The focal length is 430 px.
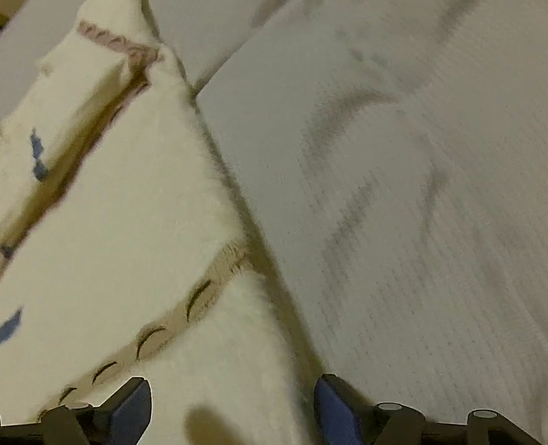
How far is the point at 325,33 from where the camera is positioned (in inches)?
7.35

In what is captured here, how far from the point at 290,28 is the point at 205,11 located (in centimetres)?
8.8

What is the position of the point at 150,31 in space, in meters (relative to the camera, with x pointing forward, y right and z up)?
(0.293, -0.087, 0.145)

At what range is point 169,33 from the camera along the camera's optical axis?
27.9cm

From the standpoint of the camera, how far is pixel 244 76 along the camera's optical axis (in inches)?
8.24

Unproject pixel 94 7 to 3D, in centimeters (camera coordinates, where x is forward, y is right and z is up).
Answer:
(36.2, -16.6, 21.8)

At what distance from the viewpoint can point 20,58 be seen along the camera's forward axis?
52.9cm

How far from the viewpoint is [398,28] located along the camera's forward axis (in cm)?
16.7

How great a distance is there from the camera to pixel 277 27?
20.6cm

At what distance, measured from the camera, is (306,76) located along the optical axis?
184 millimetres

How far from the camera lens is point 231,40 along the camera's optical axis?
228 millimetres

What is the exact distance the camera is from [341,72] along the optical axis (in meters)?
0.17

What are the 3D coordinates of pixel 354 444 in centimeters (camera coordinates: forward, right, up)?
(9.3, 2.0, -5.2)
